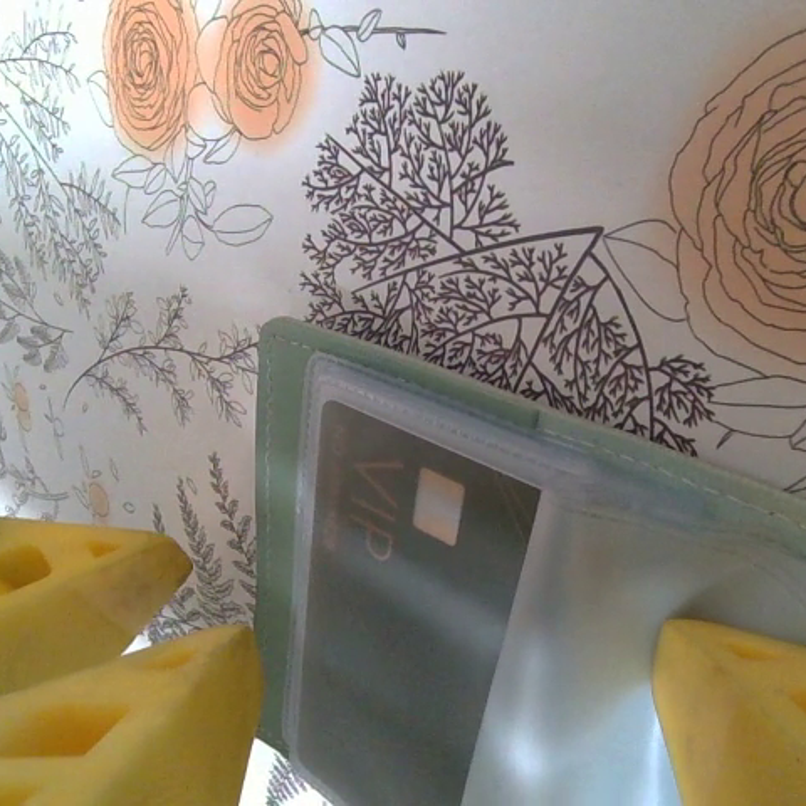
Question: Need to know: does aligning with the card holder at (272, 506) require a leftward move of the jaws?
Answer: yes

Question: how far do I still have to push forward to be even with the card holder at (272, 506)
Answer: approx. 45 millimeters

